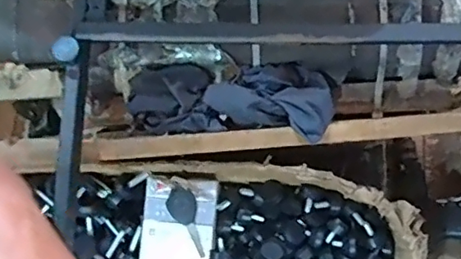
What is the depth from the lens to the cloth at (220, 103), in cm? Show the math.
Edge pixels: (129, 94), (336, 104)
Physical size across the line of sight ≈ 22.8 cm
Size in the image = sqrt((336 - 129)^2 + (104 - 94)^2) = 207 px
Focal length ≈ 540 px
Distance = focal length * physical size / size in the image = 540 * 22.8 / 207 = 59.5 cm
